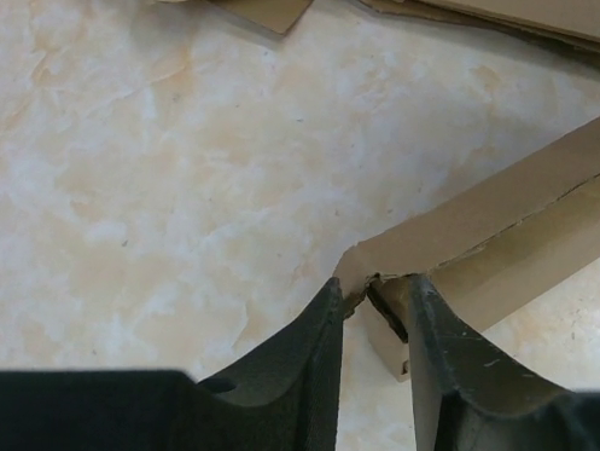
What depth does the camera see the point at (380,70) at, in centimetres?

Approximately 34.1 centimetres.

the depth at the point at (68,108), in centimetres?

The camera is 36.8 centimetres from the point at (68,108).

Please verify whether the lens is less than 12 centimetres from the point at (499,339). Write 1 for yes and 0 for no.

0

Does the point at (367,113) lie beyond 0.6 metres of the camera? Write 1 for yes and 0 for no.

0

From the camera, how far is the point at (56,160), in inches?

Estimated at 14.0 inches.

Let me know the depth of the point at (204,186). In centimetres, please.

Roughly 33.4 centimetres from the viewpoint.

